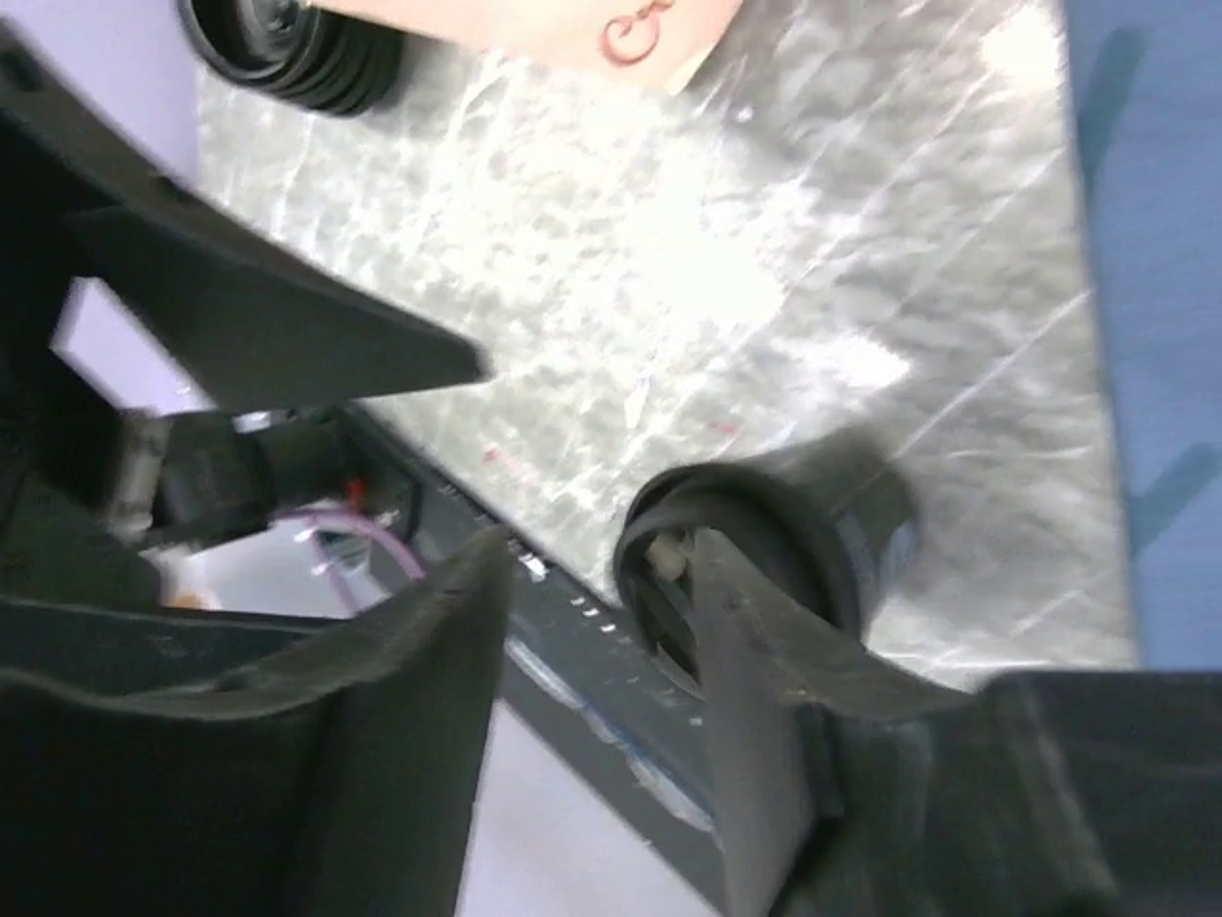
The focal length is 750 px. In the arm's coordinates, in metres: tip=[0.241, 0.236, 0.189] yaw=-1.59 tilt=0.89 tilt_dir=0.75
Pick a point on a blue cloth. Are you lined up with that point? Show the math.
Blue cloth: at (1142, 58)
Where the gripper would land if lowered straight down: (931, 403)
Gap right in the image ≈ 0.052 m
Gap up in the image ≈ 0.108 m
Image right, in the arm's axes = (cos(yaw), sin(yaw)) = (cos(-1.59), sin(-1.59)) = (-0.019, -1.000)
Image up, in the arm's axes = (-sin(yaw), cos(yaw)) = (1.000, -0.019)
Move = gap right × image right + gap up × image up = 0.052 × (-0.019, -1.000) + 0.108 × (1.000, -0.019) = (0.107, -0.054) m
Goal = tip + move = (0.241, 0.236) + (0.107, -0.054) = (0.348, 0.182) m
Length of the move = √(0.107² + (-0.054)²) = 0.120 m
Lined up (within 0.02 m)? 0.120 ≥ 0.02, so no
